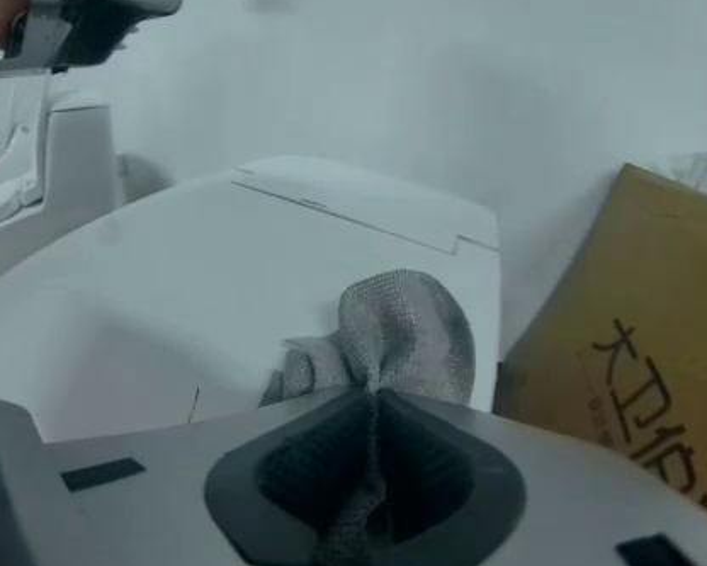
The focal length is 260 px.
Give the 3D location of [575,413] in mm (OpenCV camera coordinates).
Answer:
(326, 206, 288)

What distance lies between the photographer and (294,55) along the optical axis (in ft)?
1.396

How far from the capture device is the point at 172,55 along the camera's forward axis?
501 mm

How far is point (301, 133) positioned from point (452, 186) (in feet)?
1.162

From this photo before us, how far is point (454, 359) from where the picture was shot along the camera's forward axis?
0.122m

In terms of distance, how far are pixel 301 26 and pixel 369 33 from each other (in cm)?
15.8

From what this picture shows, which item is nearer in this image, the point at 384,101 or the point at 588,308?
the point at 588,308

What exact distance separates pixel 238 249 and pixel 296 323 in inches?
3.82

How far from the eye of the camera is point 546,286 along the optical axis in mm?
498

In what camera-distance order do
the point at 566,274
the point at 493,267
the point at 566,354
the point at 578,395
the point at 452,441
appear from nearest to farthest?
the point at 452,441, the point at 493,267, the point at 578,395, the point at 566,354, the point at 566,274

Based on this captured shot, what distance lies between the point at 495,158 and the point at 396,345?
0.456 meters

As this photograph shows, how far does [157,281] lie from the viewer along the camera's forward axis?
17.0 centimetres

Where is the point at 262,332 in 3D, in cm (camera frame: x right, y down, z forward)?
(-5.6, 3.1, 15.4)

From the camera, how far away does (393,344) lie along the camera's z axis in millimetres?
119

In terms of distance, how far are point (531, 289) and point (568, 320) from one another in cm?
13.2

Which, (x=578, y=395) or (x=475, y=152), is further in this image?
(x=475, y=152)

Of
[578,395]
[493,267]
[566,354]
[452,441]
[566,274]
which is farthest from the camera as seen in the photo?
[566,274]

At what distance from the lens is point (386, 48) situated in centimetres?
36.3

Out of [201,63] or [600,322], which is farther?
[201,63]

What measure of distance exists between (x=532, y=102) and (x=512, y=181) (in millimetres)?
150

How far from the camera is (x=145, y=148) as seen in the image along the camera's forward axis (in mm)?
741

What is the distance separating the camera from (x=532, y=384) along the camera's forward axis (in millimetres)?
457

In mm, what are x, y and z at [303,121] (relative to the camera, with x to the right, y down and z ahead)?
(-116, -356, 504)
